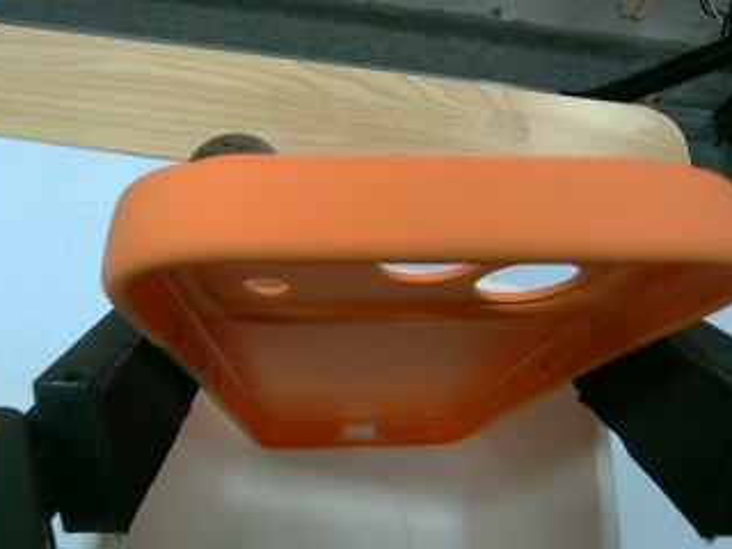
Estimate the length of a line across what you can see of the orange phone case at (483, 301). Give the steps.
Actual size ≈ 6.7 cm
Edges: (115, 301), (726, 301)
Apparent size = 726 − 115 = 611 px
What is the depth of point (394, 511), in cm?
17.3
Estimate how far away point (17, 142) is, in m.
0.237
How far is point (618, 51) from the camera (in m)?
1.186
